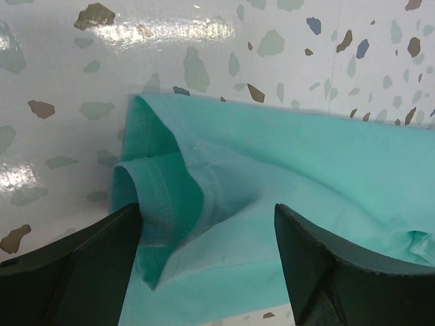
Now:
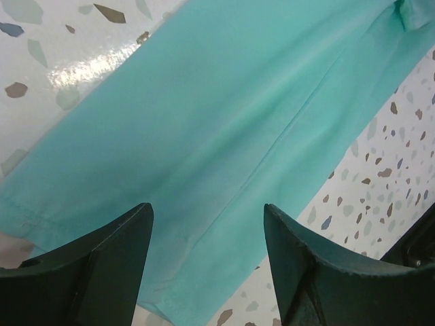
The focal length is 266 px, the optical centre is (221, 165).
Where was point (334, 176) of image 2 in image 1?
hidden
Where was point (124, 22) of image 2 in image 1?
[262, 101]
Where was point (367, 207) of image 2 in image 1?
hidden
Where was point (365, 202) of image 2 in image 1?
hidden
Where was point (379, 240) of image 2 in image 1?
hidden
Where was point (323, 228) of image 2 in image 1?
hidden
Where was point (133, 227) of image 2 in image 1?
on the gripper
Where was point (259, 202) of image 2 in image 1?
hidden
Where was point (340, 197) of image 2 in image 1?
hidden
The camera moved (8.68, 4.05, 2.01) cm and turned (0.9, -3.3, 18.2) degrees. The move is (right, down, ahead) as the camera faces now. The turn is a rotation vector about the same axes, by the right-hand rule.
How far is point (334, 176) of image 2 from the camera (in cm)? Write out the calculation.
Same point in image 1: hidden, so can't triangulate
Depth ≈ 29.3 cm
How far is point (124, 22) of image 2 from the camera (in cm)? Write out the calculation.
Same point in image 1: (262, 101)
Lens distortion: small
With the camera's turn undone = (262, 101) rotated by (-0.9, 3.3, -18.2) degrees = (256, 93)
Parallax in x = 256 − 124 = 132 px
Pixels from centre = 256 − 221 = 35 px
Depth = (focal length × move right − pixels from centre × move ahead) / parallax = (266 × 8.68 − 35 × 2.01) / 132 = (2308.88 − 70.35) / 132 = 2238.53 / 132 = 17.0 cm
